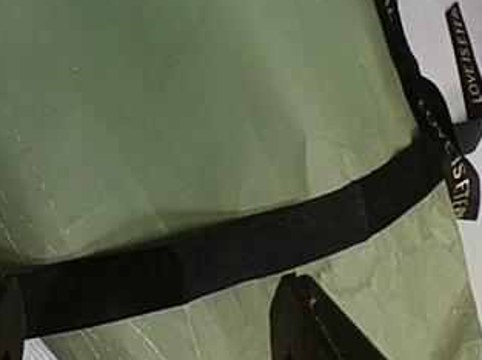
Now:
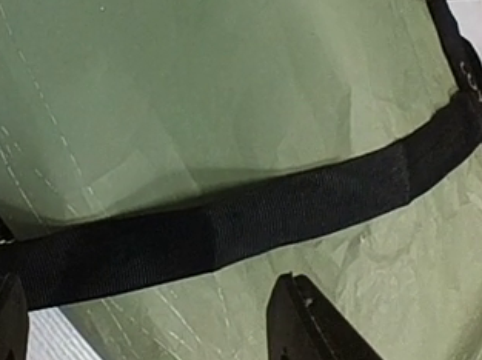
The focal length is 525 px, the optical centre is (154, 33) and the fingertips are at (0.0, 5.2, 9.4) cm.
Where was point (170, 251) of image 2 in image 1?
[142, 286]
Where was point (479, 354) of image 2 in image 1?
out of view
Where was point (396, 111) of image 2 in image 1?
[351, 155]
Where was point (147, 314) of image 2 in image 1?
[122, 344]
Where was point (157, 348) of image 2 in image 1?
out of view
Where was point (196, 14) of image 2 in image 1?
[162, 72]
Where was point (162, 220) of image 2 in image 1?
[134, 258]
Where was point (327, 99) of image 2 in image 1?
[284, 146]
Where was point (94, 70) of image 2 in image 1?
[70, 124]
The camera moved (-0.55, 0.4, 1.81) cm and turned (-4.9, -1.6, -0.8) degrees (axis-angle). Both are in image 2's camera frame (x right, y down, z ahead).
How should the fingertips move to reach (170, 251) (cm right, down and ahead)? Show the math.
In image 1: (142, 286)
Lens distortion: too large to triangulate
Depth ≈ 15.5 cm
Right of the camera ≈ 0.5 cm
Down from the camera ≈ 6.8 cm
From the fingertips = (right, down, depth) - fingertips = (0.5, 6.8, 15.5) - (0.0, 5.2, 9.4) = (0.5, 1.6, 6.1) cm
Between the fingers? no
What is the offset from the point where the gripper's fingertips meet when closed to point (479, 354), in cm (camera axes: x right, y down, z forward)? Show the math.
In image 1: out of view, so can't triangulate
Depth ≈ 18.5 cm
Right of the camera ≈ 15.6 cm
Down from the camera ≈ 15.4 cm
From the fingertips = (right, down, depth) - fingertips = (15.6, 15.4, 18.5) - (0.0, 5.2, 9.4) = (15.6, 10.2, 9.1) cm
Between the fingers? no
